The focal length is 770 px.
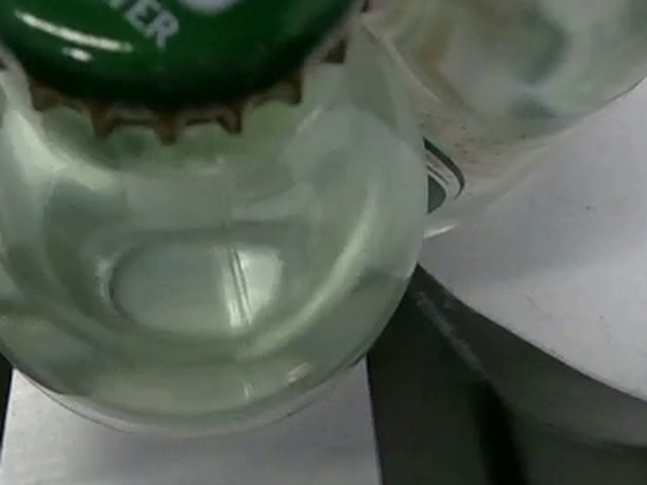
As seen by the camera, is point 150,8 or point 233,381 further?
point 233,381

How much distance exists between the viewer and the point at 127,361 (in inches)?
4.16

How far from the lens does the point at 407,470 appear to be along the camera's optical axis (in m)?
0.095

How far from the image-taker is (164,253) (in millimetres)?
101

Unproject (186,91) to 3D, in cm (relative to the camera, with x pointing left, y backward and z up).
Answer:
(1.3, -6.9, 1.4)

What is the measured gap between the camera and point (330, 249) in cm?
10.7

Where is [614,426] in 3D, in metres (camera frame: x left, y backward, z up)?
(-0.024, -0.068, -0.015)

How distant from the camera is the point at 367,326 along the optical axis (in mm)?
113

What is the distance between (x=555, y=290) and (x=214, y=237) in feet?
0.463

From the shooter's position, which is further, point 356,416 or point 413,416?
point 356,416

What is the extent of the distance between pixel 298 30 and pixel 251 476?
149mm

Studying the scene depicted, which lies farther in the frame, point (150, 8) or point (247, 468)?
point (247, 468)

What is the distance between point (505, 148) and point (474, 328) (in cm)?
3.2

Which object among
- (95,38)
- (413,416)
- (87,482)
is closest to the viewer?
(95,38)

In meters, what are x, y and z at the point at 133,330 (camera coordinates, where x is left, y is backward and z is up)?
(0.026, -0.104, -0.012)

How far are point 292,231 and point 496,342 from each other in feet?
0.095

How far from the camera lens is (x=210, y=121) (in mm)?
74

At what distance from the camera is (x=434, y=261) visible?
8.51 inches

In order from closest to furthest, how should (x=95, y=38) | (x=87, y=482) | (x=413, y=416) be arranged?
(x=95, y=38) → (x=413, y=416) → (x=87, y=482)

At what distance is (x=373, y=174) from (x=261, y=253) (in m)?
0.019

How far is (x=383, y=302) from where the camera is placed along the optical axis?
0.362 ft

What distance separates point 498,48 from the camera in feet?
0.329

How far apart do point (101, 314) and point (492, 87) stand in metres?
0.061
